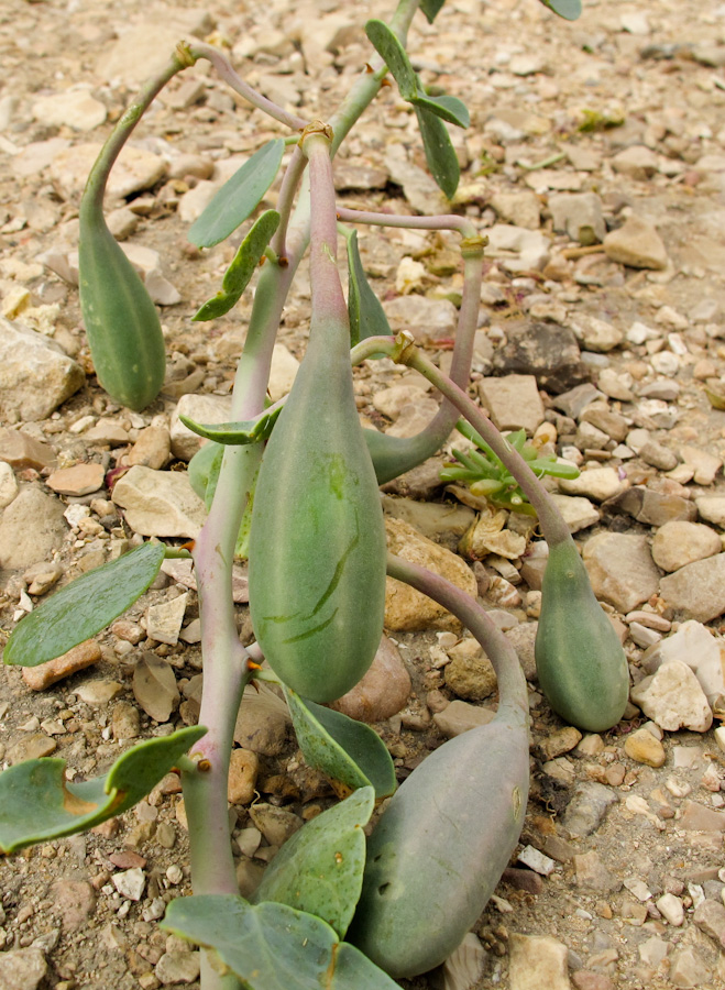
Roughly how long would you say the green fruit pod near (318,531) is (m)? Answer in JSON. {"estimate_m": 0.060}
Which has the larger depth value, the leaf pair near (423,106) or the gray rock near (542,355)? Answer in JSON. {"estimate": "gray rock"}
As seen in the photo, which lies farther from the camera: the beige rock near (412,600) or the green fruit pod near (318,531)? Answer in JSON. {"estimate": "beige rock"}
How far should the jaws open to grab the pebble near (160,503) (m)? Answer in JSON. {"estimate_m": 0.021}
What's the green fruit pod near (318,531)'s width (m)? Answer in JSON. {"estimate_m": 0.021}
